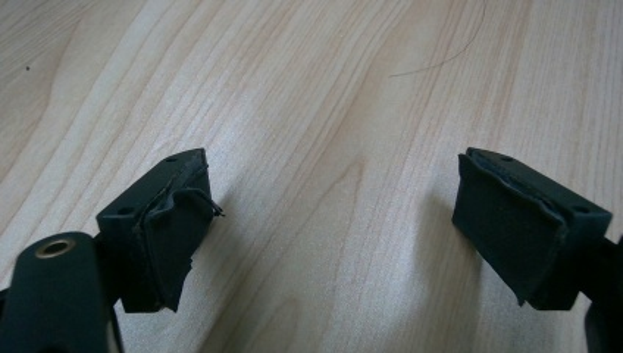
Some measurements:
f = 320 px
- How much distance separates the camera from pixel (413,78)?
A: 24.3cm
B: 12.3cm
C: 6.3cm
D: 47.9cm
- B: 12.3cm
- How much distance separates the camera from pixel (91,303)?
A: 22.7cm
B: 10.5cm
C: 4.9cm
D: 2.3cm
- C: 4.9cm
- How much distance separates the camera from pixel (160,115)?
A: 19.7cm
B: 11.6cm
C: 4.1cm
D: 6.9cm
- B: 11.6cm
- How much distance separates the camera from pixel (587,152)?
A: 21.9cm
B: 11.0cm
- B: 11.0cm
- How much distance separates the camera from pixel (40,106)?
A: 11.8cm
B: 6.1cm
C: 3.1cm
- A: 11.8cm
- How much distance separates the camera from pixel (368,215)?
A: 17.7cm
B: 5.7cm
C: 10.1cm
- C: 10.1cm
